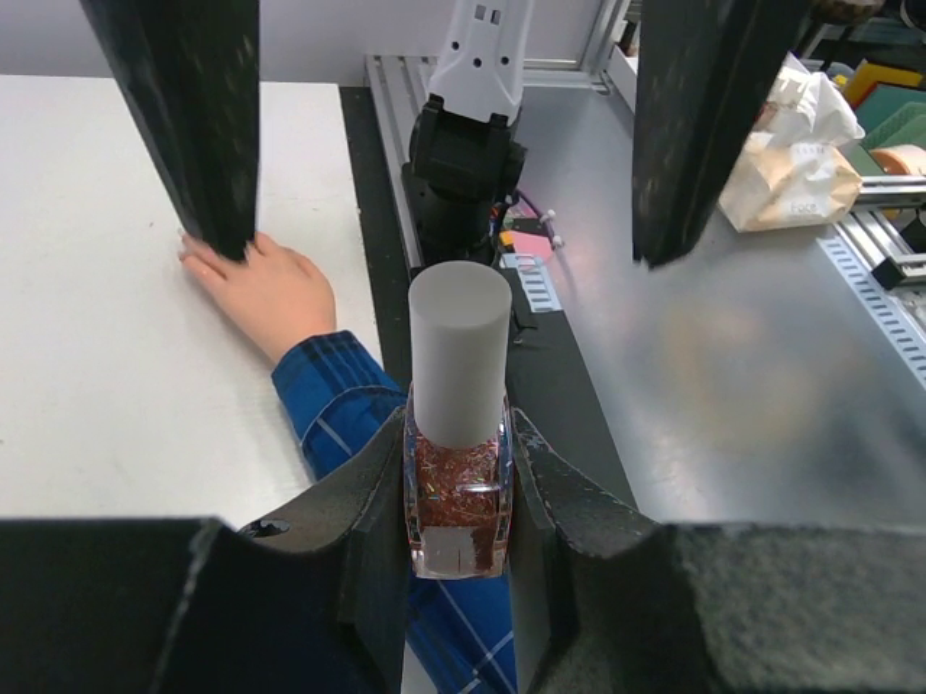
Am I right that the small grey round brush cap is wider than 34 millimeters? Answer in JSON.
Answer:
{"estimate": false}
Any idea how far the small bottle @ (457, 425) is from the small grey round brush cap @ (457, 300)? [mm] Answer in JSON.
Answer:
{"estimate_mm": 26}
